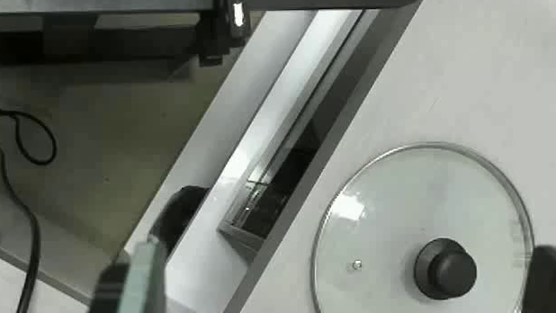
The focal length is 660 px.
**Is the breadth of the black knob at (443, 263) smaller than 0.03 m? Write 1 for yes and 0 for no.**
0

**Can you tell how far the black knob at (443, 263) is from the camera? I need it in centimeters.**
Looks like 64 cm.

